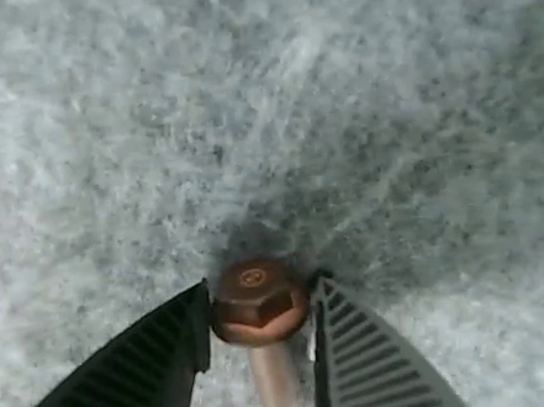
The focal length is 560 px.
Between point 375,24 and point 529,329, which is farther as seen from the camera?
point 529,329

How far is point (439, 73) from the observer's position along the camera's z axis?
0.305 ft

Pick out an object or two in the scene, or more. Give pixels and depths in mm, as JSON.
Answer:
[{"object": "copper bolt", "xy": [262, 316], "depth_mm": 101}]

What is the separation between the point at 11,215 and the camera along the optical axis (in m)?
0.11

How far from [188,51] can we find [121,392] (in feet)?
0.19

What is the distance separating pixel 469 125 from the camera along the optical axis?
3.79 inches

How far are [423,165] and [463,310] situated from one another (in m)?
0.03

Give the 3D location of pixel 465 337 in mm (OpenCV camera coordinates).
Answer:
(39, 27, 113)

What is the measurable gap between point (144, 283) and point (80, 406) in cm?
2.9

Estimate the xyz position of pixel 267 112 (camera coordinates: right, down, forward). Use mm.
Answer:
(-1, -16, 97)

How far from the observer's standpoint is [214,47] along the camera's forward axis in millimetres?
92

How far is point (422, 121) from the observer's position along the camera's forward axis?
0.10 metres

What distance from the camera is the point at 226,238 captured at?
4.20 inches

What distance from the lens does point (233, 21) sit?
9.1 centimetres

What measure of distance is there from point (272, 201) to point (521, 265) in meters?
0.05

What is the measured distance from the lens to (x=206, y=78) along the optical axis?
0.09 meters
